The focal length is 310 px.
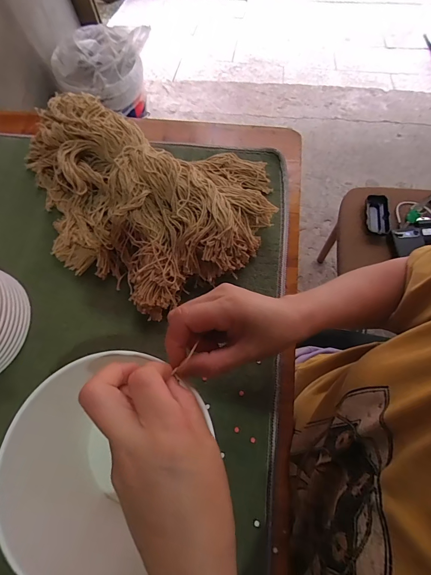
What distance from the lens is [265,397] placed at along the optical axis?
14.56 inches

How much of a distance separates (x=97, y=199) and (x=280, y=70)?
5.587 ft

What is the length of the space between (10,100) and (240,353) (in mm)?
1159

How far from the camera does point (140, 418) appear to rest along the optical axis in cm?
18.5

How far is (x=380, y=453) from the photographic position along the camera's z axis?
240 mm

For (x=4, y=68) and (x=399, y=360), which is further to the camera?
(x=4, y=68)

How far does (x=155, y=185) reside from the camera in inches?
15.00

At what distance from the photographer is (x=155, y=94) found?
1490 mm

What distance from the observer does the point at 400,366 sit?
0.254 meters

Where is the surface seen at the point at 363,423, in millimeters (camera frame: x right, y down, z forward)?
(121, 111, 253)

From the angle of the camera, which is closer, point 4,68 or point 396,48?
point 4,68

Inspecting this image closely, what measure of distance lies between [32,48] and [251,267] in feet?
3.915

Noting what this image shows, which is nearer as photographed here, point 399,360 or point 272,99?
point 399,360

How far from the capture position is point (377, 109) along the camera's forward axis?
4.627ft

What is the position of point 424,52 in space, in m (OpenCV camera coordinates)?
(1.196, -1.346, 1.775)

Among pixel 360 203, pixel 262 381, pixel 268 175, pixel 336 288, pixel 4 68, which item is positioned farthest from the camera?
pixel 4 68

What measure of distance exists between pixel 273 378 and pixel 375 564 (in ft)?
0.628

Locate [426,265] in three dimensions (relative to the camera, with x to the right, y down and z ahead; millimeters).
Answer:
(223, -24, 327)

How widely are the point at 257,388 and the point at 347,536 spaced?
164 mm

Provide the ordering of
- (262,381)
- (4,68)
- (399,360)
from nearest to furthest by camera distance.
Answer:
1. (399,360)
2. (262,381)
3. (4,68)

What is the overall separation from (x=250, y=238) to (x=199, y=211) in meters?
0.079

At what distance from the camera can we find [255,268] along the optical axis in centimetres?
42.5

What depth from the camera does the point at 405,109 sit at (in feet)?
4.597
